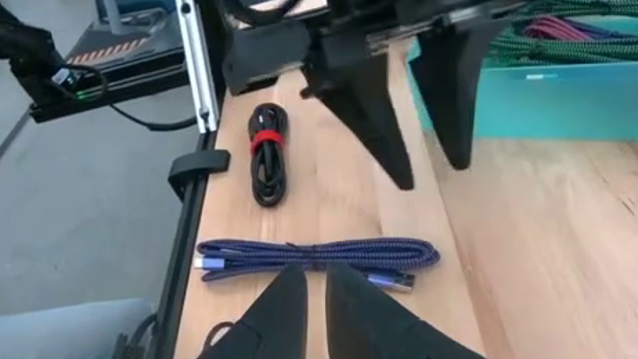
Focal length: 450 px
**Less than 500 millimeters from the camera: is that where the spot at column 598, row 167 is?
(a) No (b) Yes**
b

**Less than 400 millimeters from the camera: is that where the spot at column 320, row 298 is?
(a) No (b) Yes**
b

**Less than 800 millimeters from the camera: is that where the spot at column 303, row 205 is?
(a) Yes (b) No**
a

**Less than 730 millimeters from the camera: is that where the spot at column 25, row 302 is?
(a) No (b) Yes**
a

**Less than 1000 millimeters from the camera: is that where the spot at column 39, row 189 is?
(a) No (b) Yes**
a

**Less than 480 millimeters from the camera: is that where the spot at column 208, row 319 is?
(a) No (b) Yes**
b

